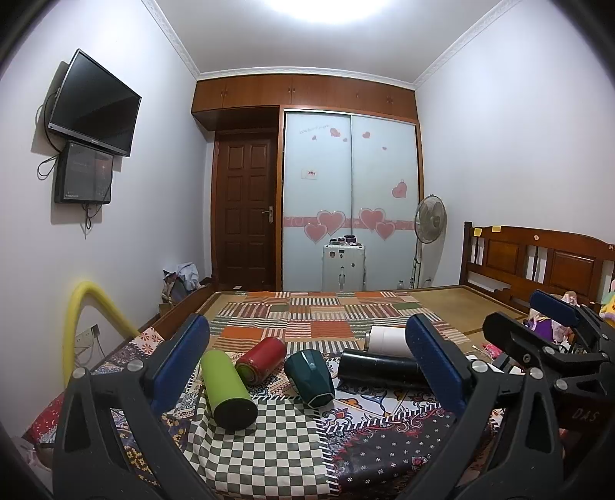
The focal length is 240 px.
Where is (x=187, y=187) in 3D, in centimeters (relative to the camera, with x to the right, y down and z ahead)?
(-129.8, -64.8, 226.0)

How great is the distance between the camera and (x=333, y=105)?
7.132 feet

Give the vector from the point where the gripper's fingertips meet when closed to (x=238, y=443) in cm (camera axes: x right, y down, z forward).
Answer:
(-9.2, 22.6, 9.3)

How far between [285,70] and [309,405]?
2.802 metres

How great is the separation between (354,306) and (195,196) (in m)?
2.208

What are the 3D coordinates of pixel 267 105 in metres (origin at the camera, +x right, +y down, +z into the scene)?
(-0.415, -1.483, 2.113)

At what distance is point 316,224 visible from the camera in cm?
236.6

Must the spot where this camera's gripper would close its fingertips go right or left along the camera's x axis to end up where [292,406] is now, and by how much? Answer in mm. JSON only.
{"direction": "left", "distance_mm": 24}

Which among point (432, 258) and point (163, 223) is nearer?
point (163, 223)

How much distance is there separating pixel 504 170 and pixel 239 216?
280.6cm

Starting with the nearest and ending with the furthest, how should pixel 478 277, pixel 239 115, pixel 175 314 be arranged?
pixel 175 314
pixel 478 277
pixel 239 115

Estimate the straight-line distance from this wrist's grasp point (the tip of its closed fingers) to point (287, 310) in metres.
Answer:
1.152

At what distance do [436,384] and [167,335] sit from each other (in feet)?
3.162

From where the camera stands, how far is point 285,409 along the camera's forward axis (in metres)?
0.308

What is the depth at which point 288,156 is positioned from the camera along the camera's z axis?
2262 millimetres

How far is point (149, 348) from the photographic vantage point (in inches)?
22.64

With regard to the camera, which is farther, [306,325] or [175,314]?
[306,325]

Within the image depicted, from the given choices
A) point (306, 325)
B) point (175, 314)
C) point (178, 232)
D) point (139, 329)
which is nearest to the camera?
point (175, 314)

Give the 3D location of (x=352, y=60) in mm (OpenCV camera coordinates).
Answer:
(469, -1964, 1878)

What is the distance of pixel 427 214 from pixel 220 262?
246.9 cm

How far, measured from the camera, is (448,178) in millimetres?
1886

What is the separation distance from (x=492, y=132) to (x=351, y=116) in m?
1.496

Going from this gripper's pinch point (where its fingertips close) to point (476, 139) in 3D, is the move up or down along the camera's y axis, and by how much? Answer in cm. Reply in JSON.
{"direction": "up", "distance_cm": 89.4}

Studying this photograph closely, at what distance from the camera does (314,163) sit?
2.292 metres

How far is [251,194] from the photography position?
2.839 meters

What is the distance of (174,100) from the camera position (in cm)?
161.3

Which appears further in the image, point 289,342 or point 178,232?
point 178,232
